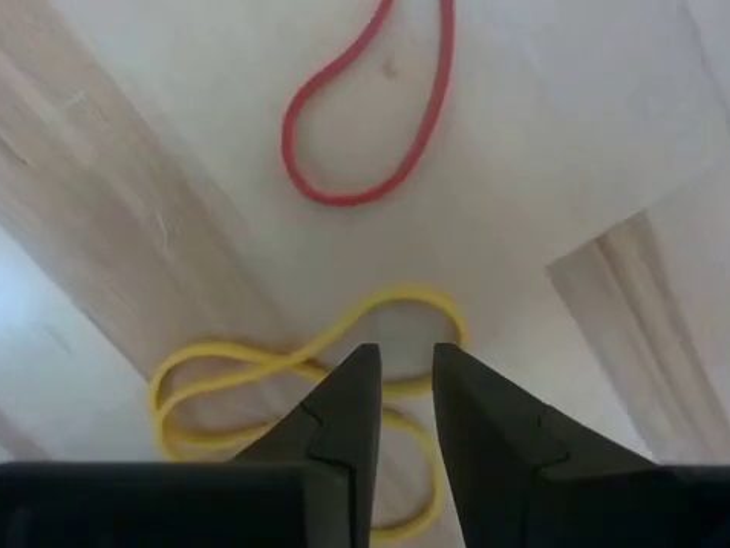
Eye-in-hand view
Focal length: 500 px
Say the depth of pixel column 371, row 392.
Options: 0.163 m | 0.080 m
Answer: 0.080 m
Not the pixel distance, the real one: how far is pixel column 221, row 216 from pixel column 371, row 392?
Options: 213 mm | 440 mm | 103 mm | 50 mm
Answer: 50 mm
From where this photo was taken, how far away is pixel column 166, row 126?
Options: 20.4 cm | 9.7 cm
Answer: 9.7 cm
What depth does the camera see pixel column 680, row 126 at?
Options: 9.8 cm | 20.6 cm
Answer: 9.8 cm
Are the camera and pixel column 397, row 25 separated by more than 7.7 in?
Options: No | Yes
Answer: No
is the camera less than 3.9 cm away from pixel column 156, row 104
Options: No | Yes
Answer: No
